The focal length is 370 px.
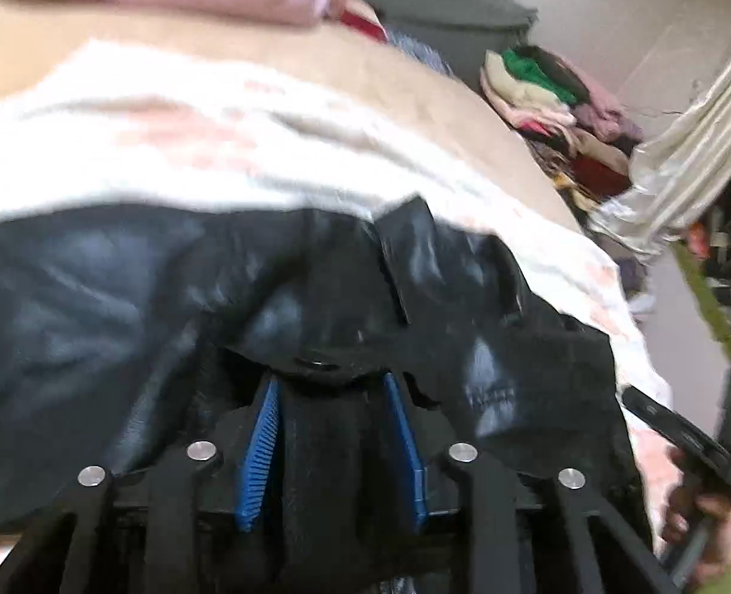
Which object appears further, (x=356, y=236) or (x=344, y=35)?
(x=344, y=35)

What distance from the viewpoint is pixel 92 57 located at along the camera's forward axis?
276 mm

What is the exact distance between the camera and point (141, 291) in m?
0.151

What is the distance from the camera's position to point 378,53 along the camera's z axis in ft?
3.412

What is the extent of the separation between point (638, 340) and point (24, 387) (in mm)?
867

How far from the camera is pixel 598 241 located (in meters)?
1.474

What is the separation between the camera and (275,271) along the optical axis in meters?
0.203

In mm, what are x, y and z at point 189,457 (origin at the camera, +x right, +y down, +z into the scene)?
(-38, 35, 69)

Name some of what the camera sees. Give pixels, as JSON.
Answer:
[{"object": "pale satin curtain", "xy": [709, 109]}]

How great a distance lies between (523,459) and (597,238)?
165.6 centimetres

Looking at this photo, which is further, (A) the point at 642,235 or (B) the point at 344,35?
(A) the point at 642,235

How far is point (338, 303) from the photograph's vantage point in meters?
0.233

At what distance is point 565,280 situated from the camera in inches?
20.53

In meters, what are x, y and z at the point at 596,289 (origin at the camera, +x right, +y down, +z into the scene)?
(0.425, -0.013, 0.583)

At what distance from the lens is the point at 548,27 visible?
154.5cm

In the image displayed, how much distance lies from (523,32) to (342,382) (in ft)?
7.080

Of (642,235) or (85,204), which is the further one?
(642,235)

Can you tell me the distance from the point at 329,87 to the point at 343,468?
611 millimetres
